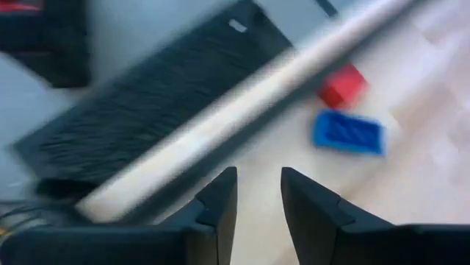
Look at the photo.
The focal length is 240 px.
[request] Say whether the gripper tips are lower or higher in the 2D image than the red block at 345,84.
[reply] Lower.
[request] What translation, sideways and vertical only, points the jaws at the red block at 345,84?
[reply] Right by 9.8 cm, up by 2.2 cm.
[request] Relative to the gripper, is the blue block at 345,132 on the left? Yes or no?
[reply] No.
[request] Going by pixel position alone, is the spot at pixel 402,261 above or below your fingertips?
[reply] Below.
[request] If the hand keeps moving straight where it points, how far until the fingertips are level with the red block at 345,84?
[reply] About 14.5 cm.
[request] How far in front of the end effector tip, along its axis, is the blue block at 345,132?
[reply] About 11.6 cm.
